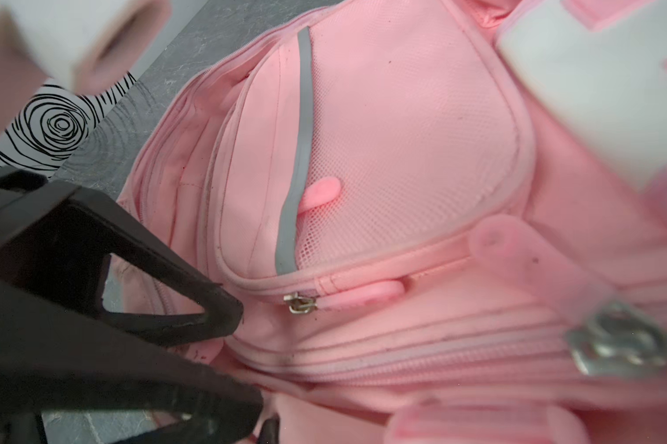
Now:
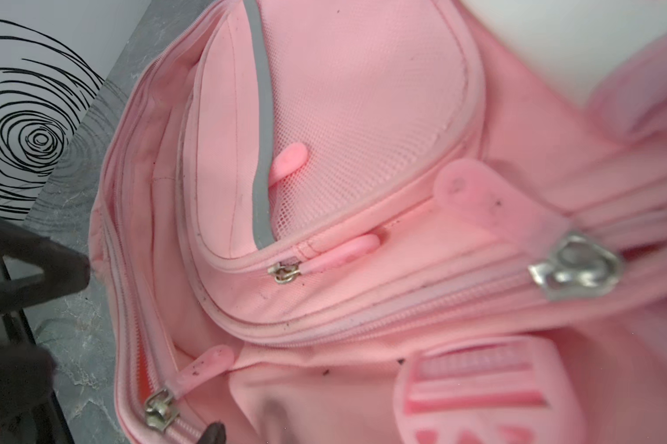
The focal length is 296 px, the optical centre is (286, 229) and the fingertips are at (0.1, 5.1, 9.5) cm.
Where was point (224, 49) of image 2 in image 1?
[271, 75]
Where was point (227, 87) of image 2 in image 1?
[268, 111]
